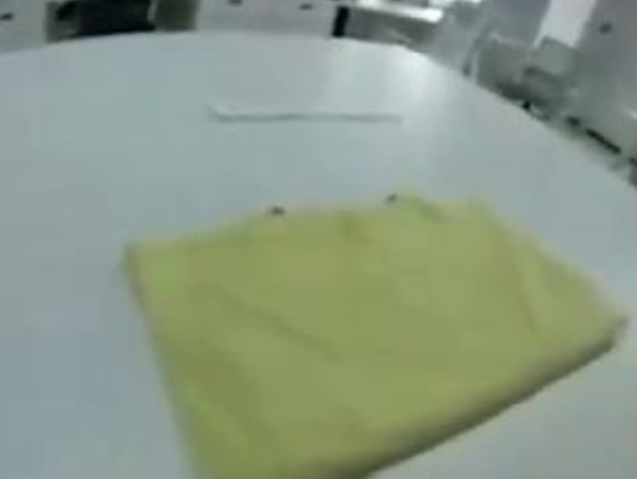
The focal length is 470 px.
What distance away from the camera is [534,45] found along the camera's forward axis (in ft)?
12.08

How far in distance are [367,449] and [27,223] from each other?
32.4 cm

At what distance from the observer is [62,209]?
36.1cm

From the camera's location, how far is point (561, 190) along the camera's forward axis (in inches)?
24.37

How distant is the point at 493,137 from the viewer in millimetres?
741

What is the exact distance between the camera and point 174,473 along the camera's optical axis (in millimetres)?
197

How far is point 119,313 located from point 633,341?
426mm

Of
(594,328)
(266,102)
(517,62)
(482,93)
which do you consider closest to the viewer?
(594,328)

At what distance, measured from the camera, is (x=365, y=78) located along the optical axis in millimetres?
886

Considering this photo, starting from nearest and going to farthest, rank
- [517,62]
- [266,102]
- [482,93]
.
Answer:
1. [266,102]
2. [482,93]
3. [517,62]

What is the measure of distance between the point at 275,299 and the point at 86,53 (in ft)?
2.58

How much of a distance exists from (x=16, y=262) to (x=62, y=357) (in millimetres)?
109

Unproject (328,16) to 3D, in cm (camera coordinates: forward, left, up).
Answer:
(247.1, -2.2, 128.9)

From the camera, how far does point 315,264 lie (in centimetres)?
33.8

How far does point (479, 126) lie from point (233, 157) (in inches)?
19.04

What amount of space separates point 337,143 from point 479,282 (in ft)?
0.90

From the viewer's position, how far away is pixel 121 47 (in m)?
0.85

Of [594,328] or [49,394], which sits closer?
[49,394]

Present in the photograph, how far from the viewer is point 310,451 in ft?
0.68

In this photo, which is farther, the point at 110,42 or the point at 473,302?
the point at 110,42

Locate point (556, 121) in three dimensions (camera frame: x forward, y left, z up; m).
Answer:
(3.473, -1.937, 1.062)

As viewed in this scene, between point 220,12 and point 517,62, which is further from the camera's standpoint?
point 517,62

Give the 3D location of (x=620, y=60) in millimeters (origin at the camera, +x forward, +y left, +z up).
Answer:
(4120, -3196, 2165)
